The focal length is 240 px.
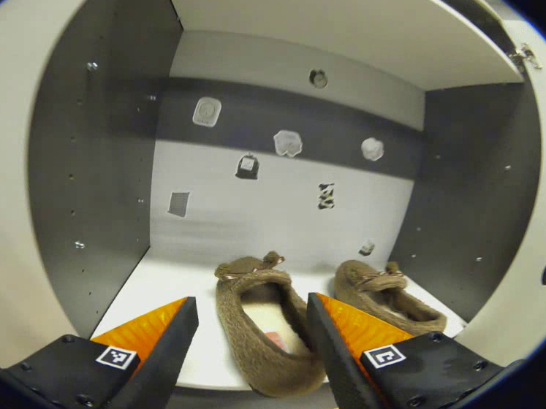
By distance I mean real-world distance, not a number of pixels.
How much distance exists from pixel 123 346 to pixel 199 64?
0.291 m

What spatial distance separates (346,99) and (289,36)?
0.389 ft

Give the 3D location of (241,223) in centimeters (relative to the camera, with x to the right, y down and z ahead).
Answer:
(-4.2, 3.0, 31.0)

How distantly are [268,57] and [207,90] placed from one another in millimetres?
88

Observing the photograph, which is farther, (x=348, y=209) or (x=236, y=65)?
(x=348, y=209)

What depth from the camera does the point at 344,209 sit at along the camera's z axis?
337 millimetres

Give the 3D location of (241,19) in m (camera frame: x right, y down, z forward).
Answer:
(-0.030, -0.249, 0.192)

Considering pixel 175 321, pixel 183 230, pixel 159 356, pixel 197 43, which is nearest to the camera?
pixel 159 356

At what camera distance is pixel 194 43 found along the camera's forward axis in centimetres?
19.8

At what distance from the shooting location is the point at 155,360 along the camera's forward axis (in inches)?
2.67

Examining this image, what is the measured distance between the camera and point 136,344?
0.076 m

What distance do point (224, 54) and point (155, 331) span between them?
0.970ft

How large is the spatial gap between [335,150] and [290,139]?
65mm

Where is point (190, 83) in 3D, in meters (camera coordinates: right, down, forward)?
(-0.090, -0.154, 0.218)

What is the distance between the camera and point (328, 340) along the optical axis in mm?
97

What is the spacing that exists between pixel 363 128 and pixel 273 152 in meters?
0.136

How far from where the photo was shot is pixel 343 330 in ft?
0.333

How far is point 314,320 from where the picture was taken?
12.8cm

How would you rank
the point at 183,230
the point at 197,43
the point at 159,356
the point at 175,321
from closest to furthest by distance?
the point at 159,356, the point at 175,321, the point at 197,43, the point at 183,230

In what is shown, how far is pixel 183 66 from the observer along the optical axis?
207 millimetres

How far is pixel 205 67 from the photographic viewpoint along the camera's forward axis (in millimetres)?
214

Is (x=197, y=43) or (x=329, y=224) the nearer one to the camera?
(x=197, y=43)

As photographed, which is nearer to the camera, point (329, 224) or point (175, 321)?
point (175, 321)
